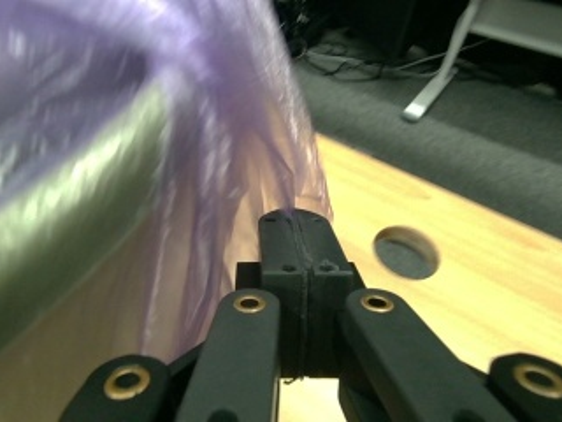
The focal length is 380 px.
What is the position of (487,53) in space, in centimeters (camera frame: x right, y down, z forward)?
(92.4, -70.6, 176.5)

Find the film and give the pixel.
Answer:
(237, 113)

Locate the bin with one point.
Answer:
(18, 255)

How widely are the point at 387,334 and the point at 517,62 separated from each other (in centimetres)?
207.3

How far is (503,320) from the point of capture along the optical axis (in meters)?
0.265

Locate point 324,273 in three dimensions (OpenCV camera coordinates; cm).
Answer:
(0.9, 1.3, 8.1)

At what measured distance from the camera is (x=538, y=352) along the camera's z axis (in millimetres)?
253

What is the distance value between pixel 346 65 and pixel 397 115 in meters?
0.399

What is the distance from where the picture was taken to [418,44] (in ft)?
5.768

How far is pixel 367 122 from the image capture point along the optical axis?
1.516 m

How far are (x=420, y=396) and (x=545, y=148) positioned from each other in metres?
1.764

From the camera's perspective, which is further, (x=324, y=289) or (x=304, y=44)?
(x=304, y=44)

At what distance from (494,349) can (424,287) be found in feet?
0.180

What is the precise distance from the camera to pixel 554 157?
57.57 inches

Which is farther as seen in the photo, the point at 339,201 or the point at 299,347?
the point at 339,201

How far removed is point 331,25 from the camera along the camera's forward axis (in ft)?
6.321

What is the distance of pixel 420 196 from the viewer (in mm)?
338

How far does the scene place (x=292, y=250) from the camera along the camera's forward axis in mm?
91

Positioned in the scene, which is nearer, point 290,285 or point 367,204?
point 290,285
